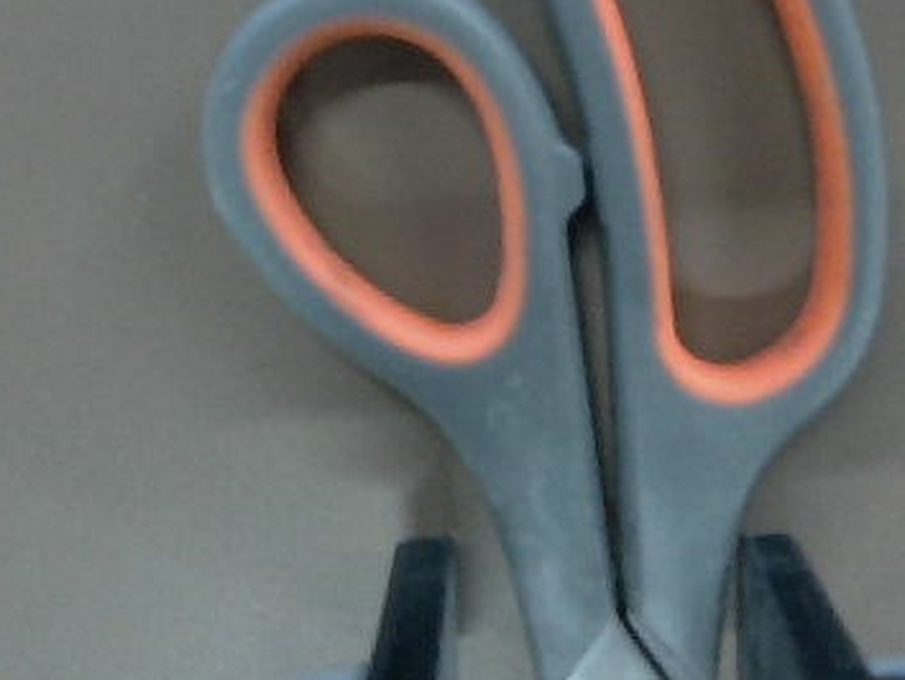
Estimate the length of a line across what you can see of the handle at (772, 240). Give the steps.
Actual size ≈ 3.5 cm
Opposite edges: (607, 263), (883, 225)
Size in the image = √((883 − 607)² + (263 − 225)²) = 279 px
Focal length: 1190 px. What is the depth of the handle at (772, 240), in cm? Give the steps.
Depth = focal length × actual size / size in the image = 1190 × 3.5 / 279 = 14.9 cm
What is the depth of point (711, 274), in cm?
15.1
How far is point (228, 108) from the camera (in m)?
0.144
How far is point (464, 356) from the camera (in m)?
0.142
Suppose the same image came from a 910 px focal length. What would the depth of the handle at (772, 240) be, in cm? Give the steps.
Depth = focal length × actual size / size in the image = 910 × 3.5 / 279 = 11.4 cm
